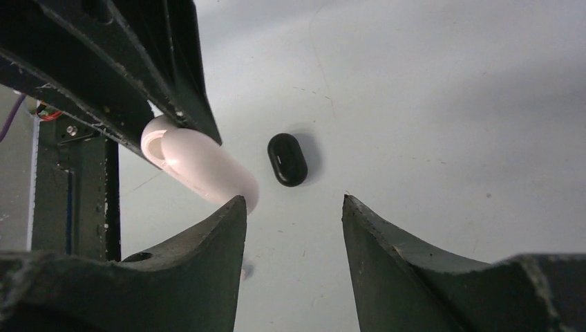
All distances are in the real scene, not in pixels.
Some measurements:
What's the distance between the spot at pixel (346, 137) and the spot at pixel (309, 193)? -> 8.2 cm
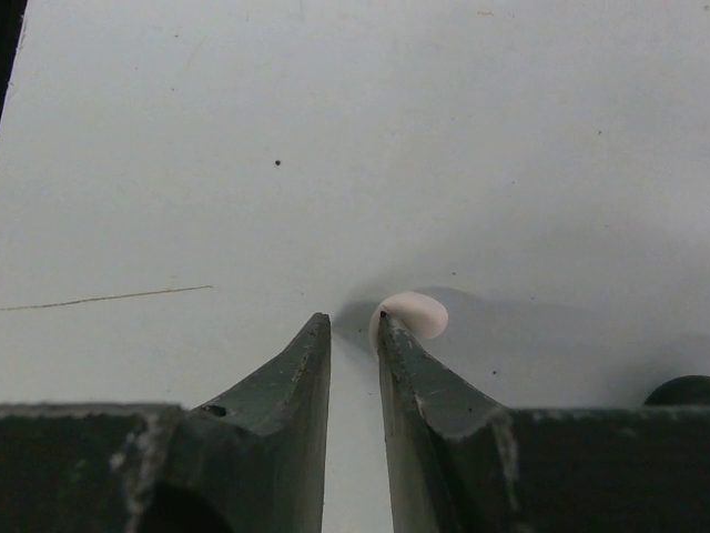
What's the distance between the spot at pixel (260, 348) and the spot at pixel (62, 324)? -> 6.2 cm
